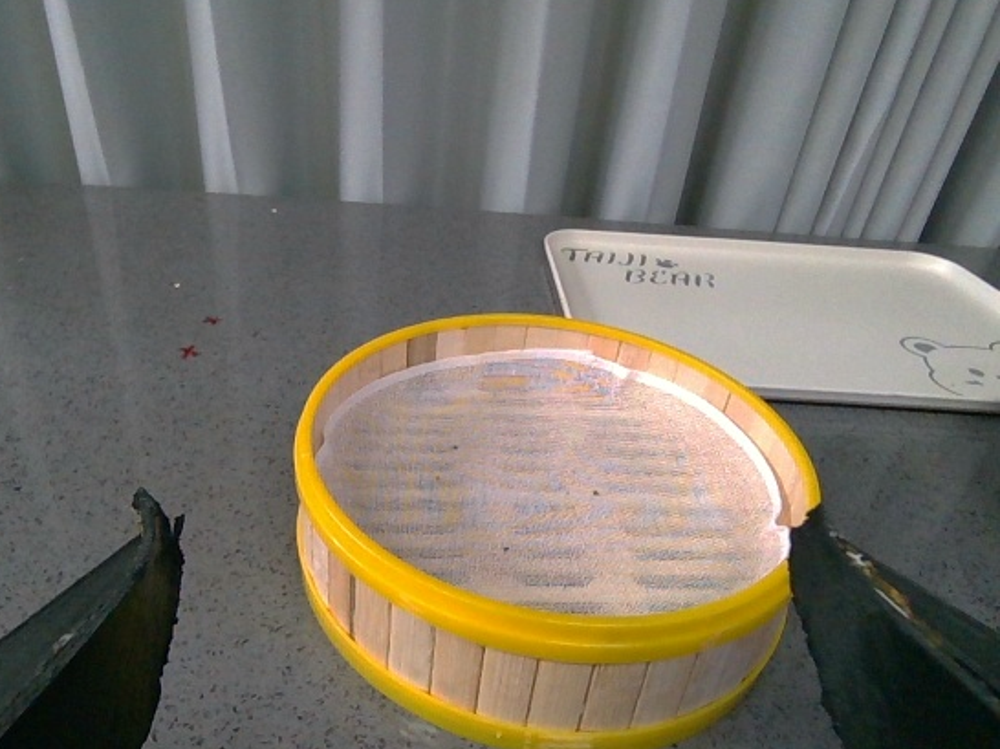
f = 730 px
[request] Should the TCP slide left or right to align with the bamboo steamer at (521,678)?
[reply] right
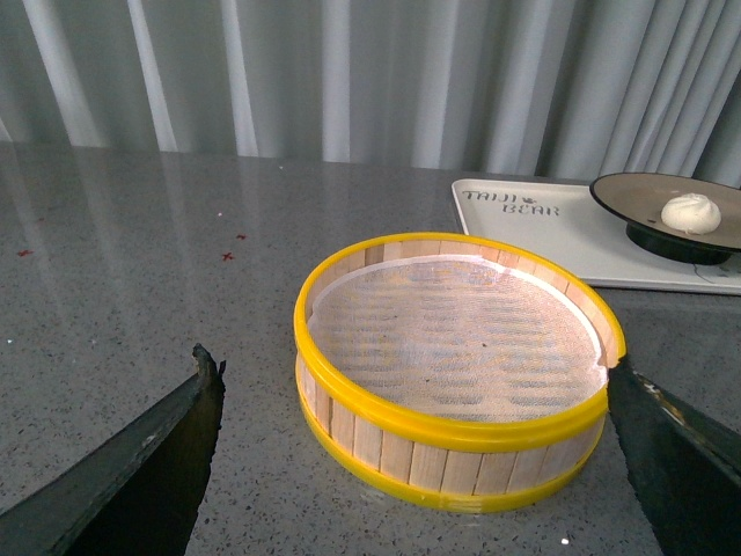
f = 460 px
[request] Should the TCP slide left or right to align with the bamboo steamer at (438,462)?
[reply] right
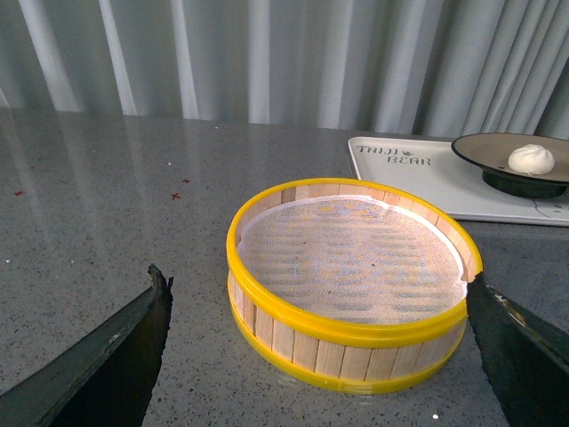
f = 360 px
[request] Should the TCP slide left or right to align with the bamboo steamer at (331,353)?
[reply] right
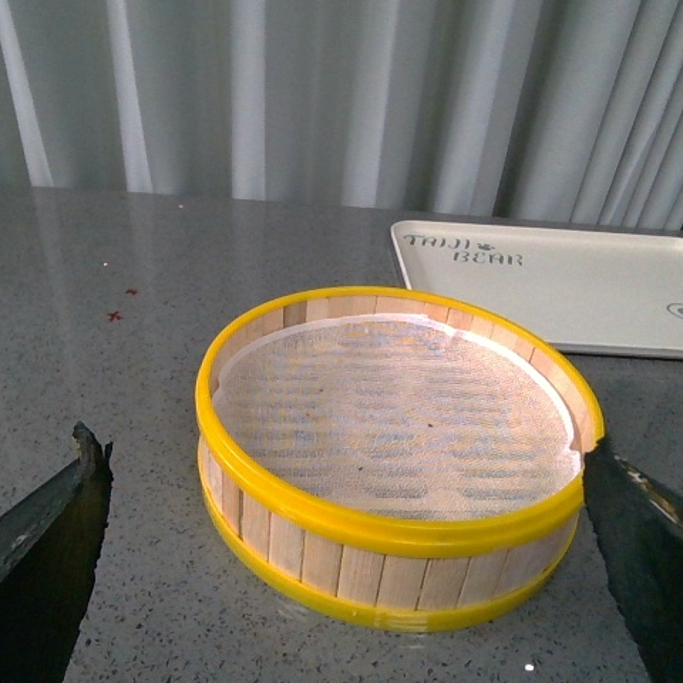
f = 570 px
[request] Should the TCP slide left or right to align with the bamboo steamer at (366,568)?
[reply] right
